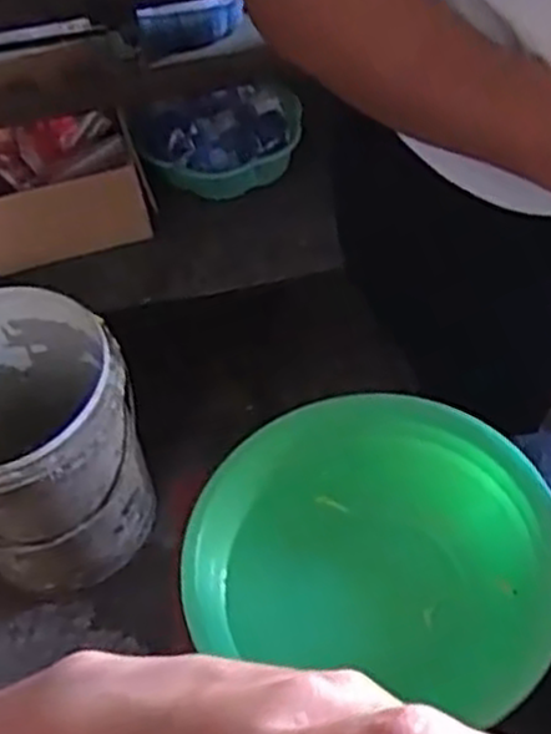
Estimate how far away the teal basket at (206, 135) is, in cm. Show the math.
Endpoints: (139, 155), (302, 115)
True size ≈ 25.3 cm
Size in the image = √((302 − 139)² + (155 − 115)²) = 168 px
Focal length ≈ 930 px
Depth = focal length × true size ÷ size in the image = 930 × 25.3 ÷ 168 = 140.1 cm
